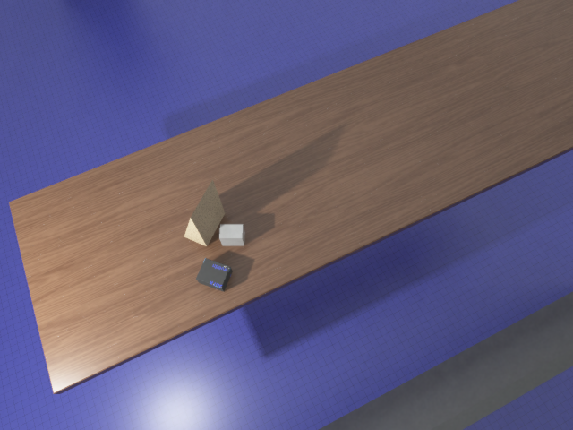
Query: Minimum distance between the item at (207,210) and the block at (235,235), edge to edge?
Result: About 20 millimeters
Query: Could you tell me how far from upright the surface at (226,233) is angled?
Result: About 88 deg
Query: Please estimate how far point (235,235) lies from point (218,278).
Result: About 106 millimeters
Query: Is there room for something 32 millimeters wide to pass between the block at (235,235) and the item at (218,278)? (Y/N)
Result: Y
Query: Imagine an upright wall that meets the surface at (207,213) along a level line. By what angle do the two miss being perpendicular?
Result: About 90 deg
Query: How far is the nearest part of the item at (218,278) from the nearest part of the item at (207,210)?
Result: About 42 millimeters
